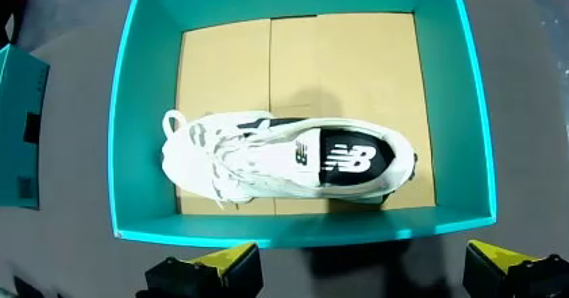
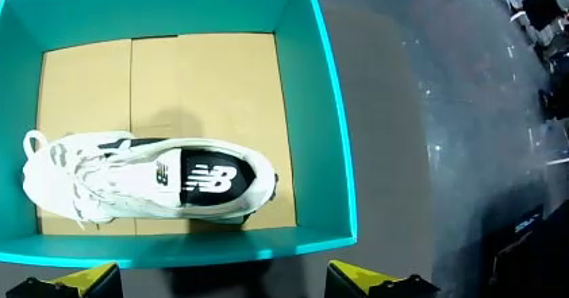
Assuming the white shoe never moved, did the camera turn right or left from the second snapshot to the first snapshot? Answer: left
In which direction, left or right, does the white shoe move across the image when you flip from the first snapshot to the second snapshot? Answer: left
